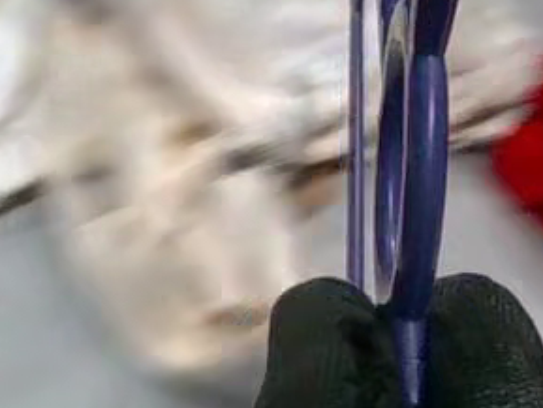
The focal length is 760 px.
Measured from the camera, the closer of pixel <76, 367> and pixel <294, 207> is pixel <76, 367>.
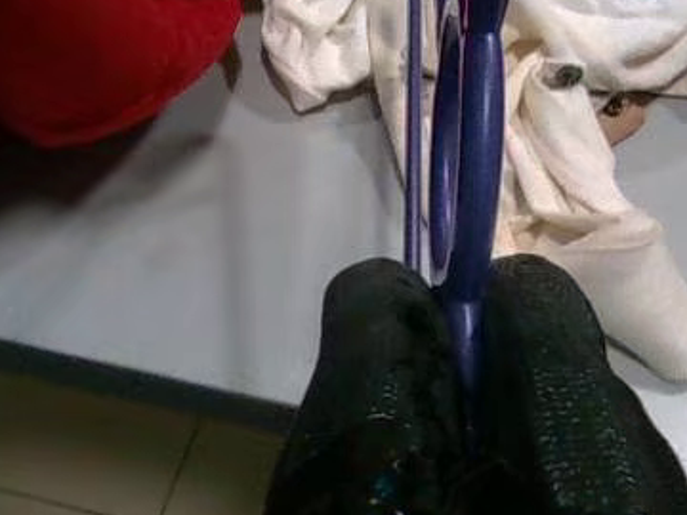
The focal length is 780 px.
Measured from the camera, the closer of pixel <83, 126> and pixel <83, 178> is pixel <83, 126>.
